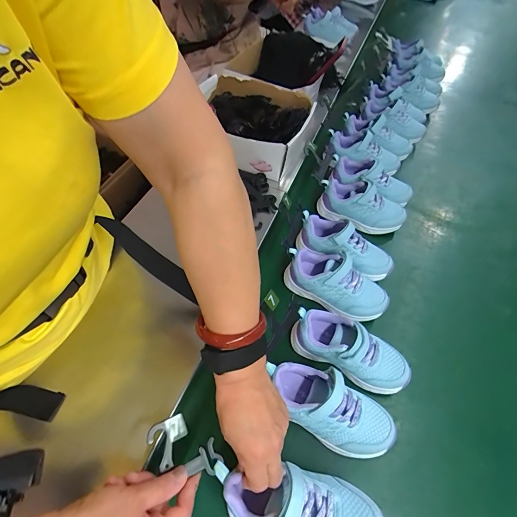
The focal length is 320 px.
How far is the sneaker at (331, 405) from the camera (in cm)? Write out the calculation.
Opposite edges: (267, 363), (387, 451)
Real size parallel to the image plane ≈ 18.4 cm
Size in the image = √((387 − 267)² + (451 − 363)²) = 149 px
Distance = focal length × real size / size in the image = 320 × 18.4 / 149 = 39.5 cm
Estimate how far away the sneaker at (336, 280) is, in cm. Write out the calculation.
Opposite edges: (291, 260), (386, 308)
Real size parallel to the image plane ≈ 16.7 cm
Size in the image = √((386 − 291)² + (308 − 260)²) = 106 px
Distance = focal length × real size / size in the image = 320 × 16.7 / 106 = 50.4 cm
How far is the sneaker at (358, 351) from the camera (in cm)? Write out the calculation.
Opposite edges: (296, 321), (409, 382)
Real size parallel to the image plane ≈ 17.4 cm
Size in the image = √((409 − 296)² + (382 − 321)²) = 128 px
Distance = focal length × real size / size in the image = 320 × 17.4 / 128 = 43.5 cm
